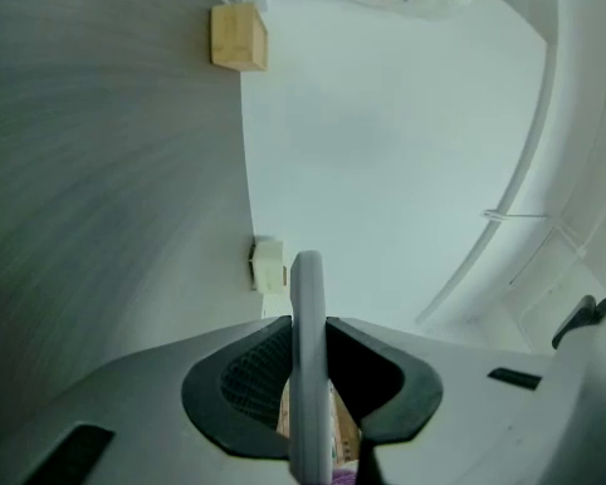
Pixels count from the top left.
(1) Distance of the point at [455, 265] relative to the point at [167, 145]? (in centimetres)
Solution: 150.4
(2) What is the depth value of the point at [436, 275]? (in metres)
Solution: 1.115
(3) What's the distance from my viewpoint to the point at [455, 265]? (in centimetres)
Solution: 106.8
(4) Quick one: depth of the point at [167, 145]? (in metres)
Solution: 0.193
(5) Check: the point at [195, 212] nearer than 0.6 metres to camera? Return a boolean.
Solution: true
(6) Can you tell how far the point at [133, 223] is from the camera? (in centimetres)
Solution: 15.3
